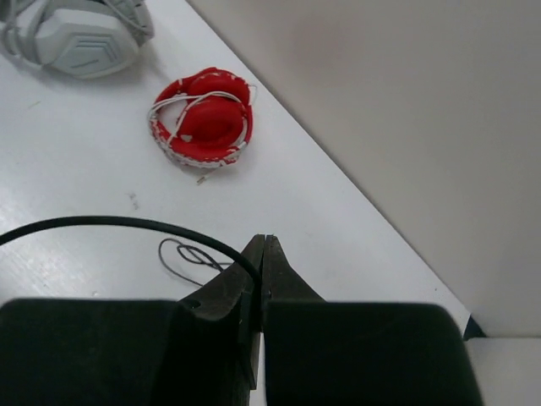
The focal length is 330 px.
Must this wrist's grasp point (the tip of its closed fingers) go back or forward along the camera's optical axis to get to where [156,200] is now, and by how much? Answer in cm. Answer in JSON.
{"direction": "forward", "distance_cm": 29.8}

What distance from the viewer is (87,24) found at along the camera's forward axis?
386mm

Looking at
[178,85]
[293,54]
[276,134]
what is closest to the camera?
[178,85]

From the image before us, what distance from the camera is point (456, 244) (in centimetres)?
54.8

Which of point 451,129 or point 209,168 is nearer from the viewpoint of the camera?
point 451,129

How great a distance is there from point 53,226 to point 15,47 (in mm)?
219

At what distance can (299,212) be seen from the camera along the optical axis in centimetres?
53.7

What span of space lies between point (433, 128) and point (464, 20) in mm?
136

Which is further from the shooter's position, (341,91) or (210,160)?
(341,91)

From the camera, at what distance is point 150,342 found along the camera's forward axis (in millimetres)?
31

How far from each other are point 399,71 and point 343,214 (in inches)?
9.63

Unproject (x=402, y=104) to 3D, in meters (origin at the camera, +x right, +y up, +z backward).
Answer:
(0.173, 0.133, -0.458)

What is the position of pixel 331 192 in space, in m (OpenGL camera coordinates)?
(0.094, 0.014, -0.580)

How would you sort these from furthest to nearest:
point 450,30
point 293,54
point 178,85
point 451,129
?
1. point 293,54
2. point 178,85
3. point 451,129
4. point 450,30

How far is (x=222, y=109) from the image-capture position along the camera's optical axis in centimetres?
44.8

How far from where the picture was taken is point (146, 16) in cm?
44.4

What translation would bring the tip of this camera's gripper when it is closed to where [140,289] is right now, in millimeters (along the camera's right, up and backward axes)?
(-161, -89, -253)

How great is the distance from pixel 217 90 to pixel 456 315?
57.2cm

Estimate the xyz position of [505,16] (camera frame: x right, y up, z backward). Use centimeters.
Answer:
(22.9, 18.5, -33.0)

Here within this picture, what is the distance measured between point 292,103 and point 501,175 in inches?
13.40

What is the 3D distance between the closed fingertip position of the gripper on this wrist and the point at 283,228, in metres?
0.367

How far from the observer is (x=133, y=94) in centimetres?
48.3

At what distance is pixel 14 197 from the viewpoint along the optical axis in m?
0.378

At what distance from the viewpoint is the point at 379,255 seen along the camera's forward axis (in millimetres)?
579

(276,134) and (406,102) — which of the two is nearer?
(406,102)

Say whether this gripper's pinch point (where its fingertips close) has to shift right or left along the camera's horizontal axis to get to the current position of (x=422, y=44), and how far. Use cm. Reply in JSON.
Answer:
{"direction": "right", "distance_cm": 17.9}

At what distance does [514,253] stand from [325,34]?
16.66 inches
